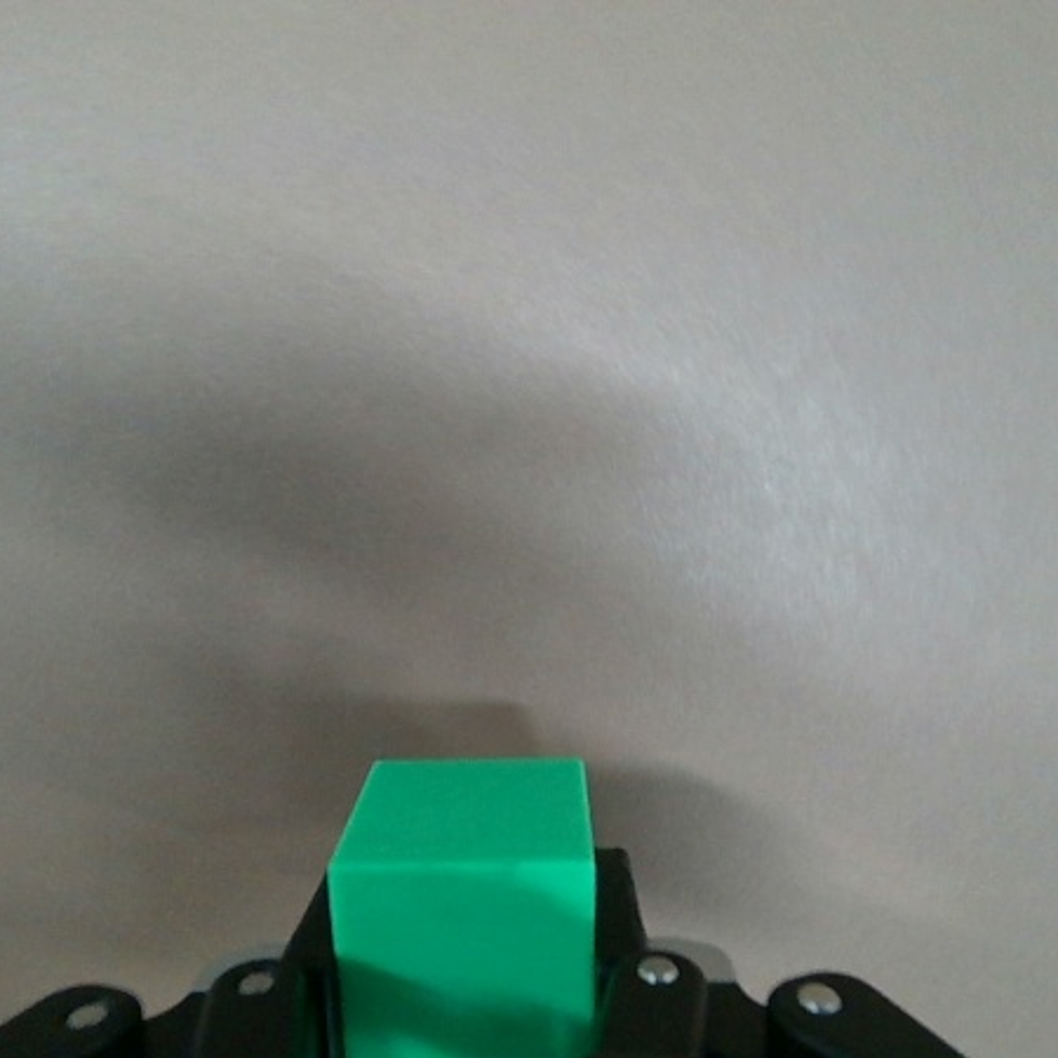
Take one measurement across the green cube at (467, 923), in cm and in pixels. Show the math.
True size ≈ 3.5 cm
Opposite edges: (330, 923), (593, 923)
Apparent size = 593 - 330 = 263 px
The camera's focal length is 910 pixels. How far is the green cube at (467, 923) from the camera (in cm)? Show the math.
Distance from the camera = focal length · true size / apparent size = 910 · 3.5 / 263 = 12.1 cm
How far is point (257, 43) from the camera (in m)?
0.16
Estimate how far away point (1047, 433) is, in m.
0.17
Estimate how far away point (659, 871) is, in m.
0.18
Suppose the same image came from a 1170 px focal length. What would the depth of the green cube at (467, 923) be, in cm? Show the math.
Distance from the camera = focal length · true size / apparent size = 1170 · 3.5 / 263 = 15.6 cm
